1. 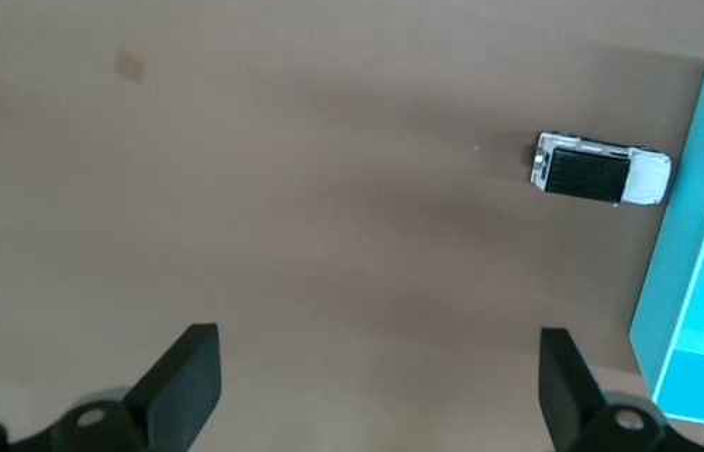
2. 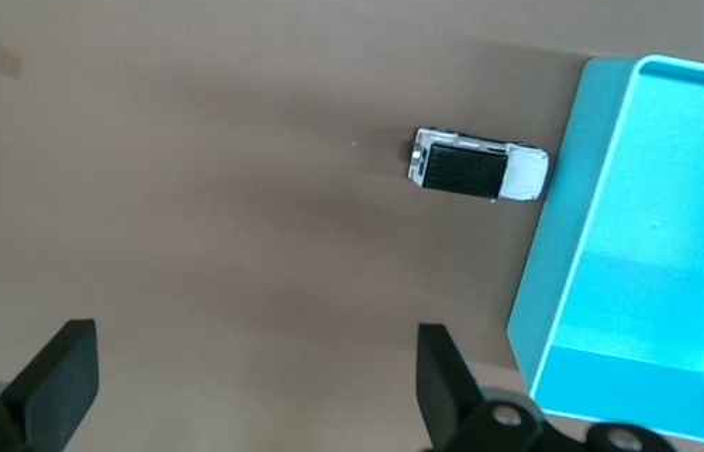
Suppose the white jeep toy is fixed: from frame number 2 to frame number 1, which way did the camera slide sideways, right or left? left
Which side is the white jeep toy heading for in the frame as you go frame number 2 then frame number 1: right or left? right
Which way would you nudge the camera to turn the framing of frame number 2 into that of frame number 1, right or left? left
